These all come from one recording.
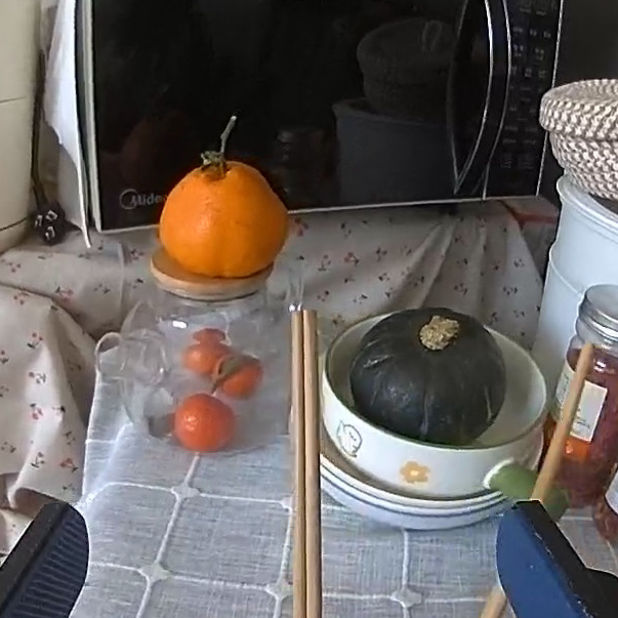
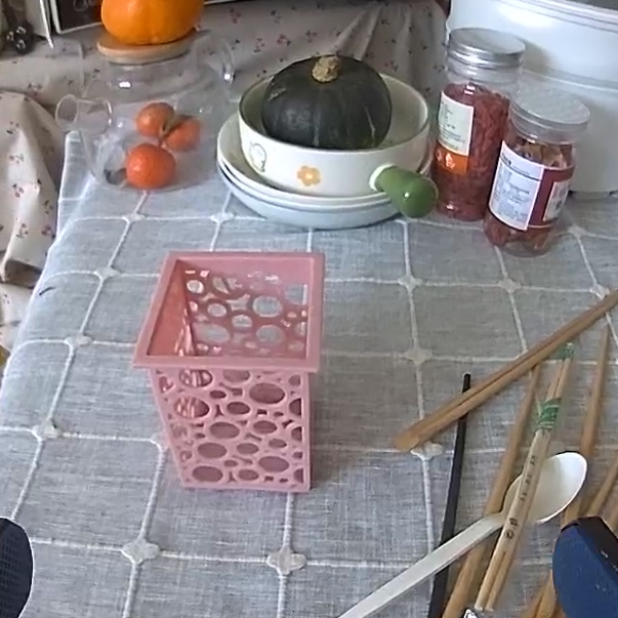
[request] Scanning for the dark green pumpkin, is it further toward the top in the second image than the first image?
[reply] yes
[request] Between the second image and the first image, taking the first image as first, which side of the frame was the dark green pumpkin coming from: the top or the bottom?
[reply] the bottom
